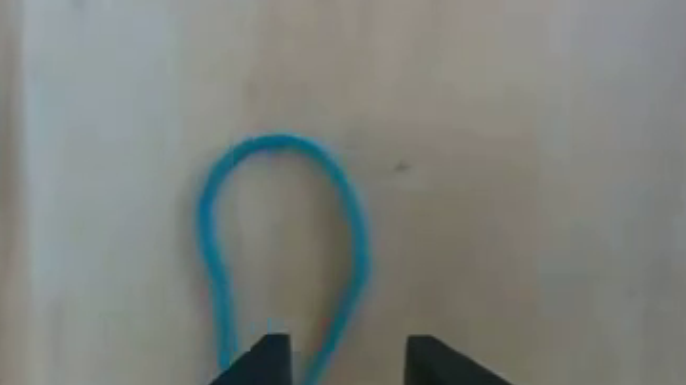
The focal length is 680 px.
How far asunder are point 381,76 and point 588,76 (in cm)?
3.2

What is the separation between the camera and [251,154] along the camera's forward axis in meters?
0.116

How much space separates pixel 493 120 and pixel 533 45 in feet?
0.043

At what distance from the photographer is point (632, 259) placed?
0.109 meters

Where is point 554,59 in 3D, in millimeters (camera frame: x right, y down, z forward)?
(32, -20, 111)

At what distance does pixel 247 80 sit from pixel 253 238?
0.026 metres

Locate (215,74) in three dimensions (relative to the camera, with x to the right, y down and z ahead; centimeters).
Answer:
(-2.2, -2.0, 11.7)

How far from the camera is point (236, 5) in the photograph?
0.117 meters

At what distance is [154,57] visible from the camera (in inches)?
4.64

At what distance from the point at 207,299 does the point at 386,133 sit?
0.041 metres

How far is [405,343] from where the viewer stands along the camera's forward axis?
11.2 cm

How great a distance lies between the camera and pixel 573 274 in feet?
0.359

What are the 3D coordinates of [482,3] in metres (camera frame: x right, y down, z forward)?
(0.022, -0.029, 0.112)

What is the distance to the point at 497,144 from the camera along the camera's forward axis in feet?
0.366

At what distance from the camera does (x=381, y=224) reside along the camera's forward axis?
0.371ft

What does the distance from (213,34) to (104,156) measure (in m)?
0.028

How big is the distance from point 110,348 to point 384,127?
0.200 ft

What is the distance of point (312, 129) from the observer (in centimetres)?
11.5
